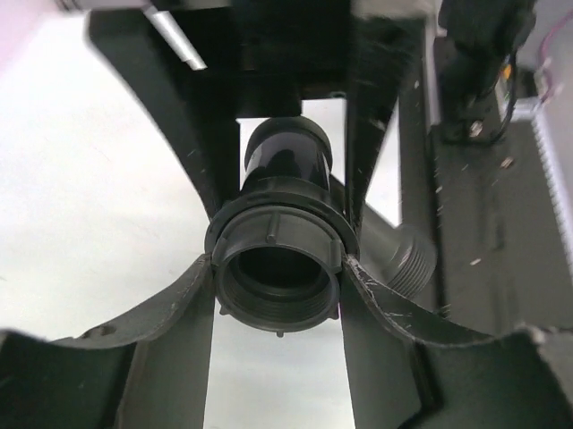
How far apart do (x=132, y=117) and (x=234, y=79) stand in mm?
434

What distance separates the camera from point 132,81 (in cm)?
12.9

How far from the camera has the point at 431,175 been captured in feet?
1.333

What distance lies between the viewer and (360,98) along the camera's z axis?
0.409 feet

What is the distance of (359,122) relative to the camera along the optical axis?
0.432 feet

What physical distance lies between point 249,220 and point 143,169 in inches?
15.19

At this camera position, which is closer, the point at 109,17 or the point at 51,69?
the point at 109,17

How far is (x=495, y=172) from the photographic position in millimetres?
387

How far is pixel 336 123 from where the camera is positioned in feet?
1.518

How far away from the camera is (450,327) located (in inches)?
2.90

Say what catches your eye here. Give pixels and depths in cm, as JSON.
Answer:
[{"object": "ribbed nut", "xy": [278, 239], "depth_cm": 12.8}]

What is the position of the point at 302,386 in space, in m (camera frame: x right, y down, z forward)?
(0.012, 0.152, 0.314)

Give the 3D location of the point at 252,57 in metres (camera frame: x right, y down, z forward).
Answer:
(-0.015, -0.067, 0.146)

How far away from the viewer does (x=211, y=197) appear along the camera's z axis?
16.4cm

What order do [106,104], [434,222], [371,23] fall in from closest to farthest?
[371,23], [434,222], [106,104]

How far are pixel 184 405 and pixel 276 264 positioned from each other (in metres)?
0.082

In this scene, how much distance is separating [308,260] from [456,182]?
0.299 m

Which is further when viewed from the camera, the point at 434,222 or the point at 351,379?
the point at 434,222
